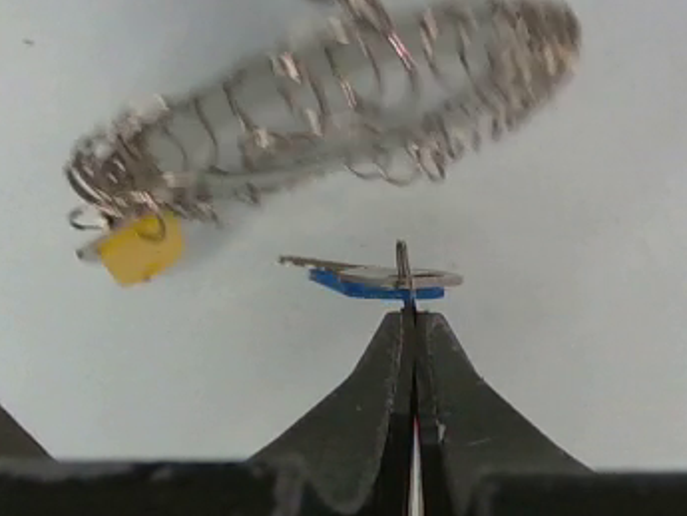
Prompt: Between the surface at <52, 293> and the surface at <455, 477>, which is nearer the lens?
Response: surface at <455, 477>

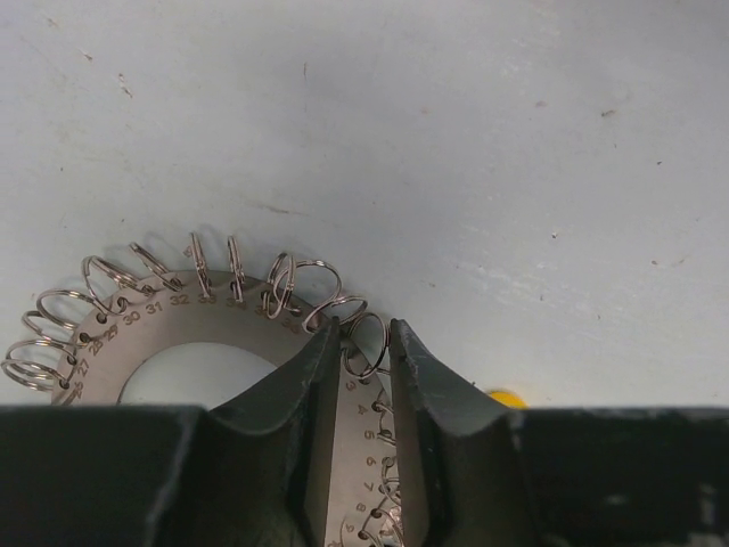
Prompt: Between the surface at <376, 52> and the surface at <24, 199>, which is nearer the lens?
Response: surface at <376, 52>

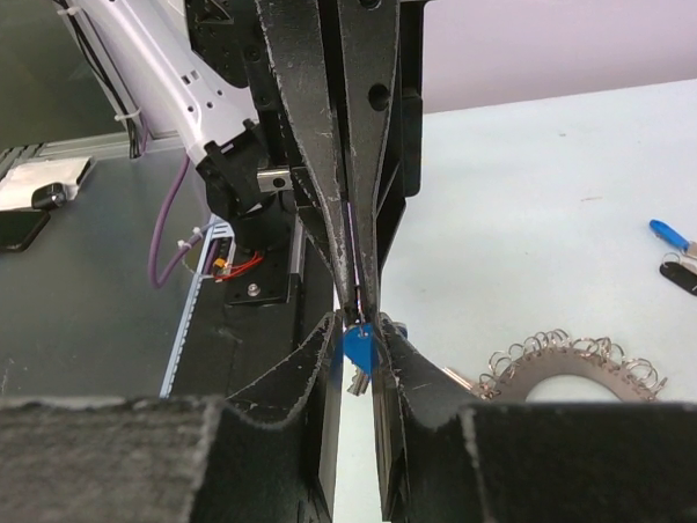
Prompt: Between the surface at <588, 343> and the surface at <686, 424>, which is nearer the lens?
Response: surface at <686, 424>

